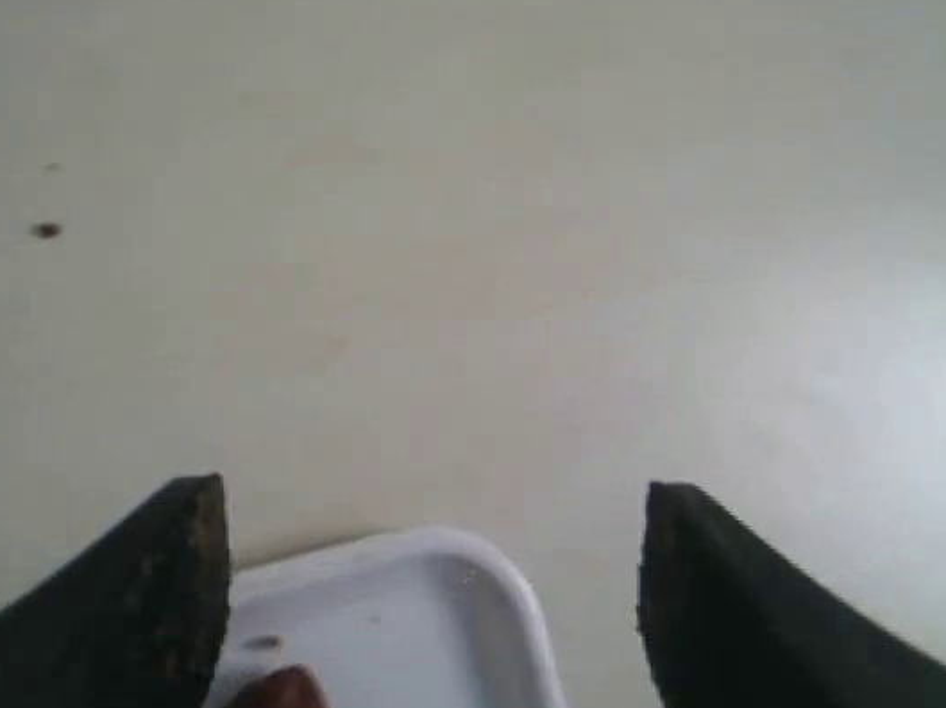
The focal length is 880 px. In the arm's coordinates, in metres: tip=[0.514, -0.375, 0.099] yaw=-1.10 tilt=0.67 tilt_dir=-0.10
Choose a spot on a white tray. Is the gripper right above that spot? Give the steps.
White tray: at (415, 626)
Where the gripper would land: (262, 513)
Error right in the picture ≈ 0.040 m
Error up in the picture ≈ -0.028 m
Picture right, in the arm's axes = (cos(yaw), sin(yaw)) = (cos(-1.10), sin(-1.10)) = (0.454, -0.891)
Picture up, in the arm's axes = (-sin(yaw), cos(yaw)) = (0.891, 0.454)
Move = error right × picture right + error up × picture up = 0.040 × (0.454, -0.891) + (-0.028) × (0.891, 0.454) = (-0.007, -0.048) m
New position = tip + move = (0.514, -0.375) + (-0.007, -0.048) = (0.507, -0.423) m
Distance to move = √((-0.007)² + (-0.048)²) = 0.049 m
Lined up (within 0.02 m)? 0.049 ≥ 0.02, so no
